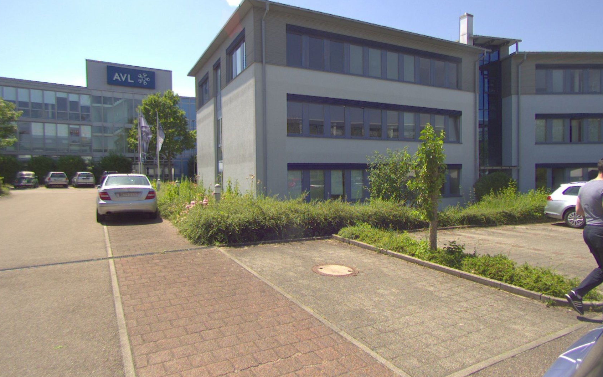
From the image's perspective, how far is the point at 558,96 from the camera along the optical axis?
24.0 metres

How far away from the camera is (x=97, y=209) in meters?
10.4

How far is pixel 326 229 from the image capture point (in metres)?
8.83

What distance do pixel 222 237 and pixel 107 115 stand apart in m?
45.4

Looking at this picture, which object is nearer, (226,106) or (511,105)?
(226,106)

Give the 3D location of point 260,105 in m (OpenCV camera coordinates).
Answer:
(-1.87, -3.66, 16.03)

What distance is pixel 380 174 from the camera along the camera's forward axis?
41.4 ft

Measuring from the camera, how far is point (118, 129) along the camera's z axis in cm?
4392

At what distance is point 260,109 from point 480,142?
15166 mm

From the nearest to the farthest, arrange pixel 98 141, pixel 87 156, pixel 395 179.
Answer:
1. pixel 395 179
2. pixel 87 156
3. pixel 98 141

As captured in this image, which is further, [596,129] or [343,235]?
[596,129]

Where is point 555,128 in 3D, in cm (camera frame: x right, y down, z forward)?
(1689, -385, 2421)

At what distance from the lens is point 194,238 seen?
748cm

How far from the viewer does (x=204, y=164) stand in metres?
25.6

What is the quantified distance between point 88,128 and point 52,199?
27644 millimetres

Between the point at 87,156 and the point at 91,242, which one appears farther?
the point at 87,156

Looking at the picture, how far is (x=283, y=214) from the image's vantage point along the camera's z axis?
8.15 metres

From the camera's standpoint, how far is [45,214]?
475 inches

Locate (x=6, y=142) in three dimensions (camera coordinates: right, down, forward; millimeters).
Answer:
(-27640, -4106, 32006)

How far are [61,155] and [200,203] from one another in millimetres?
36344

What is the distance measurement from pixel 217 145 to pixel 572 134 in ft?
77.4

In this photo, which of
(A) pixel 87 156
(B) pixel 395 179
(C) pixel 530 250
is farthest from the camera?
(A) pixel 87 156

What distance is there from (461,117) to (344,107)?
8.89 meters
